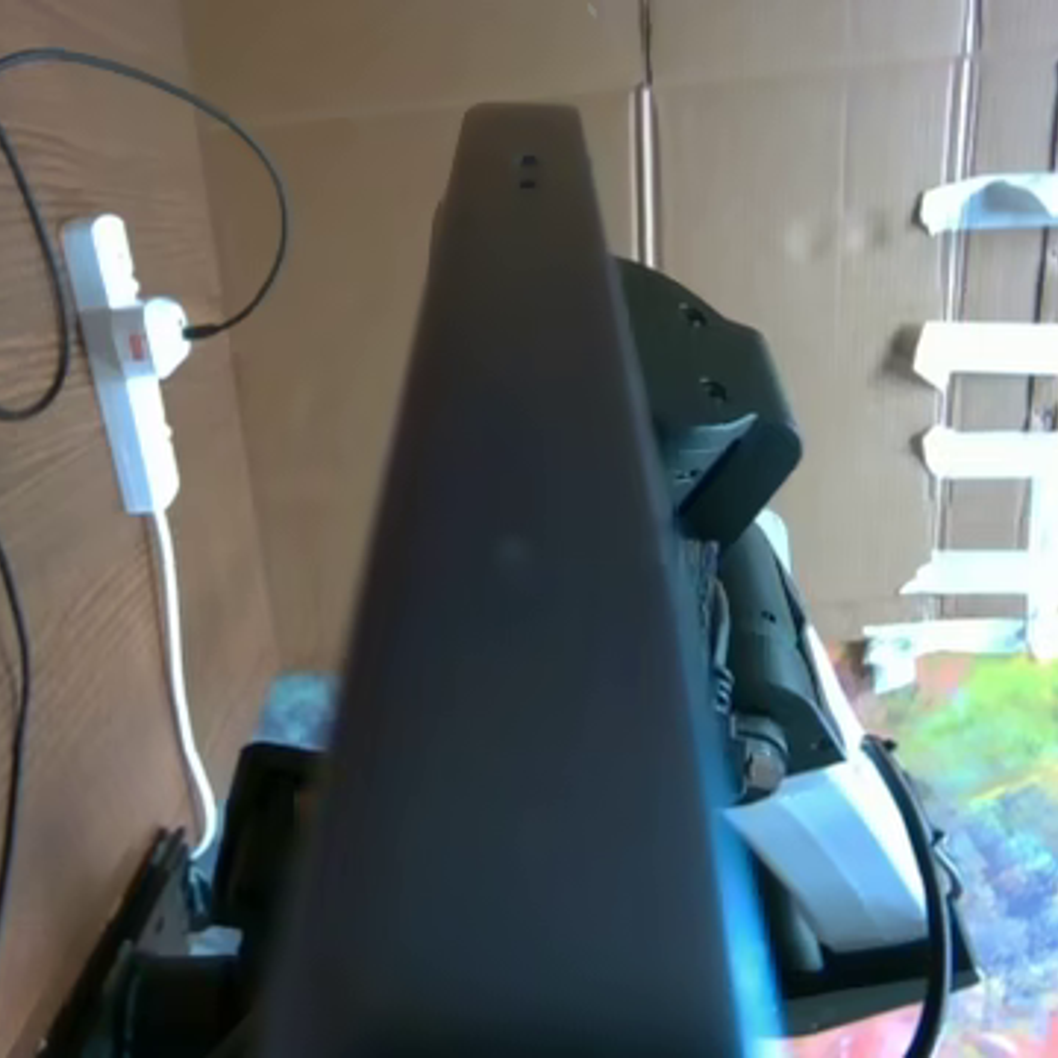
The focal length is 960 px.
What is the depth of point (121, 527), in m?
0.683
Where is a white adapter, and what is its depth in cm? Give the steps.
Pixel: (136, 342)
Opposite edges: (106, 215), (175, 498)
Size in pixels = sqrt((175 - 106)^2 + (498 - 215)^2) = 291 px
Actual size ≈ 20.6 cm
Distance = focal length * actual size / size in pixels = 960 * 20.6 / 291 = 68.0 cm
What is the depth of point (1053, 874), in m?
1.165
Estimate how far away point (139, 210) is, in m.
0.763
